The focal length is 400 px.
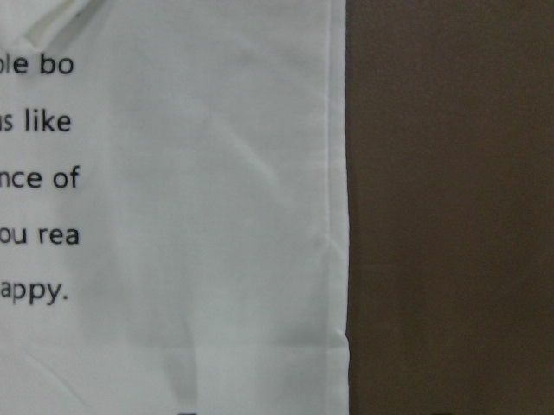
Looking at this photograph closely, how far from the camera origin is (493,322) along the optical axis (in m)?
0.150

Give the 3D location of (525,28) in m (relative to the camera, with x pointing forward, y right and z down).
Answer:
(0.145, 0.090, -0.065)

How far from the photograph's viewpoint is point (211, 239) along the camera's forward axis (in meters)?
0.155

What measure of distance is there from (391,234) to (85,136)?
0.125 m

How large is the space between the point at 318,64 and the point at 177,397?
5.53 inches

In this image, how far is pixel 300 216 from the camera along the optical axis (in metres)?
0.152

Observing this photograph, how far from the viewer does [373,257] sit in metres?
0.152

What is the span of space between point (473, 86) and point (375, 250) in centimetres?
7.0

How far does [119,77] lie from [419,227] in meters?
0.129

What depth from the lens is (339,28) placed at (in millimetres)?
149

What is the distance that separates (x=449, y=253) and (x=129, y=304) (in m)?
0.125

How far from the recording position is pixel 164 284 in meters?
0.157

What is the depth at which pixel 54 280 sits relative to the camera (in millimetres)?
161

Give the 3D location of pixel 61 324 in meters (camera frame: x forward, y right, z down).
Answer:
(0.161, -0.087, 0.048)

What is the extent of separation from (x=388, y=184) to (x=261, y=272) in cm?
5.8

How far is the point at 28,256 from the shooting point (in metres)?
0.161

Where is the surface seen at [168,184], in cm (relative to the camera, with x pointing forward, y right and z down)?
(15.5, -4.3, -0.8)

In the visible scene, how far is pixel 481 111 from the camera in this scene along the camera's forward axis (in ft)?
0.483
